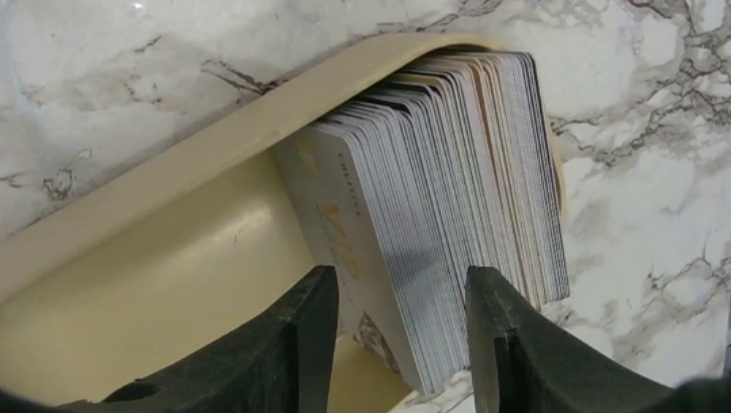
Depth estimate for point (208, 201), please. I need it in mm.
It's about 184 mm away.
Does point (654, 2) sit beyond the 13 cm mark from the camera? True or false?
true
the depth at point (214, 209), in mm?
The depth is 186 mm.
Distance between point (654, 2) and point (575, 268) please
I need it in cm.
Somewhere around 13.3 cm.
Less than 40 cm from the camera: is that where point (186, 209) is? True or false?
true
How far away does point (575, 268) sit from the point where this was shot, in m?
Close to 0.284 m.
